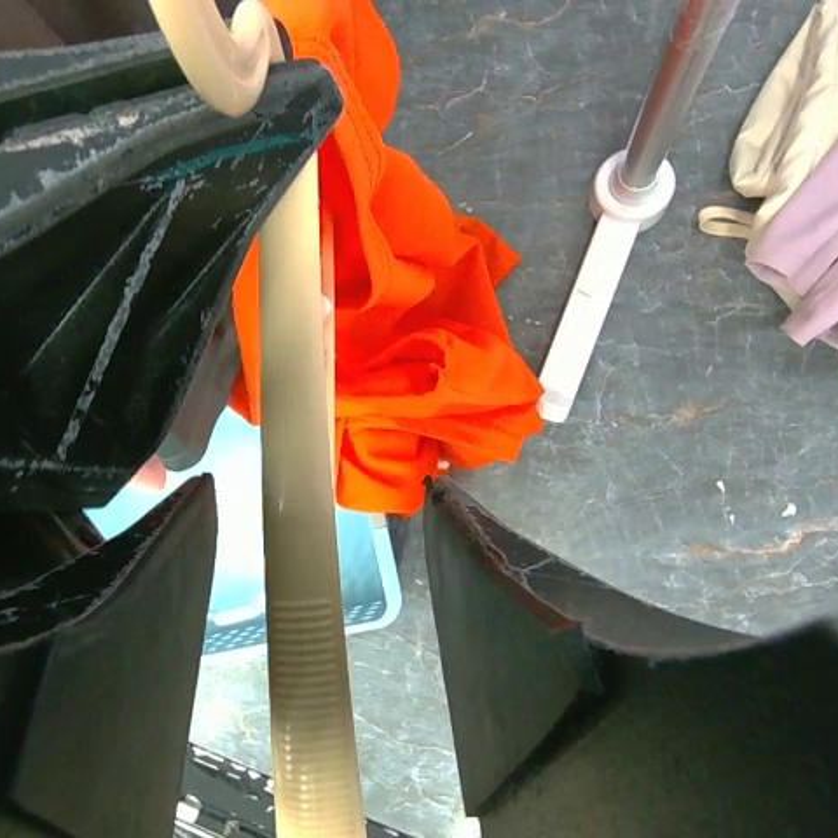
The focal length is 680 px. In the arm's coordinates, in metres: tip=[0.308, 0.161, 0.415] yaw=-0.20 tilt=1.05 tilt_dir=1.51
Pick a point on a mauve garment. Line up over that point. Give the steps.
Mauve garment: at (821, 248)
Going straight down, the gripper lands at: (317, 498)
Gap right in the picture ≈ 0.252 m
Gap up in the picture ≈ 0.167 m
Picture right, in the arm's axes = (cos(yaw), sin(yaw)) = (cos(-0.20), sin(-0.20)) = (0.980, -0.199)
Picture up, in the arm's axes = (-sin(yaw), cos(yaw)) = (0.199, 0.980)
Move = gap right * picture right + gap up * picture up = 0.252 * (0.980, -0.199) + 0.167 * (0.199, 0.980) = (0.280, 0.114) m
Goal = tip + move = (0.308, 0.161) + (0.280, 0.114) = (0.588, 0.275) m
Distance to move = sqrt(0.280^2 + 0.114^2) = 0.302 m
Lined up already (within 0.02 m)? 0.302 >= 0.02, so no
